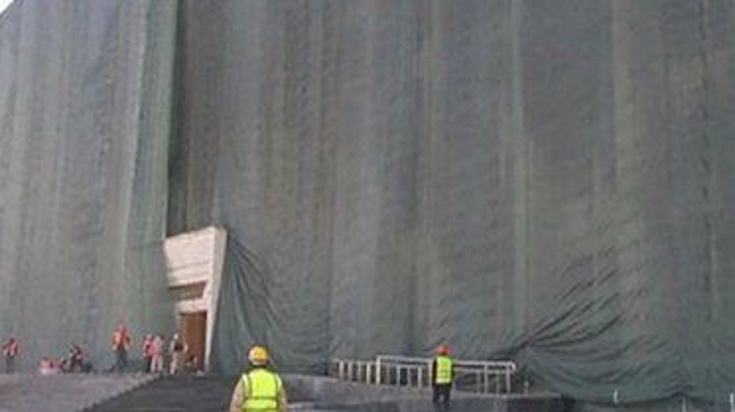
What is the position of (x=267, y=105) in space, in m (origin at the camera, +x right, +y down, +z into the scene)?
(-3.00, -3.03, 35.28)

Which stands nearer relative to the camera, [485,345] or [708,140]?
[708,140]

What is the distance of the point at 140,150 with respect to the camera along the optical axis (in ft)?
136

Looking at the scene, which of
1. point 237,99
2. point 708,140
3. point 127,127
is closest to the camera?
point 708,140

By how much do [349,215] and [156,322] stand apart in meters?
11.5

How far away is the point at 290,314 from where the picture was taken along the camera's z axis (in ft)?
108

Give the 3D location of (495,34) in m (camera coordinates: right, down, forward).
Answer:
(2.90, -3.89, 26.08)

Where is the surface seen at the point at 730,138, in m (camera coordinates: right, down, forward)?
(6.29, -1.15, 19.69)

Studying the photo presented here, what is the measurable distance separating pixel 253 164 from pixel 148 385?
8.40 meters

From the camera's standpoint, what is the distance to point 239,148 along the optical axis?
120ft

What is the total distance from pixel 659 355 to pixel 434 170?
27.8 ft

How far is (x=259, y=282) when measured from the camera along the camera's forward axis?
34.6 m

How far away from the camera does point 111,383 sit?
102 feet

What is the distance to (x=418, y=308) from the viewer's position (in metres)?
27.6

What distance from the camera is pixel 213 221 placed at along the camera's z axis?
37497 millimetres

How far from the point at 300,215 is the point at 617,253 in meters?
12.8

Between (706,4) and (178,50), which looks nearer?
(706,4)

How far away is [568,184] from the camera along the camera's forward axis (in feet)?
76.7

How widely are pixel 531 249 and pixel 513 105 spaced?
3253 mm

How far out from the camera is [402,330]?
2789 cm

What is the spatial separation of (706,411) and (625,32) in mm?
7413

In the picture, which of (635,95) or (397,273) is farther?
(397,273)

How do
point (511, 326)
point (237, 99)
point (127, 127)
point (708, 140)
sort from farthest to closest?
point (127, 127)
point (237, 99)
point (511, 326)
point (708, 140)
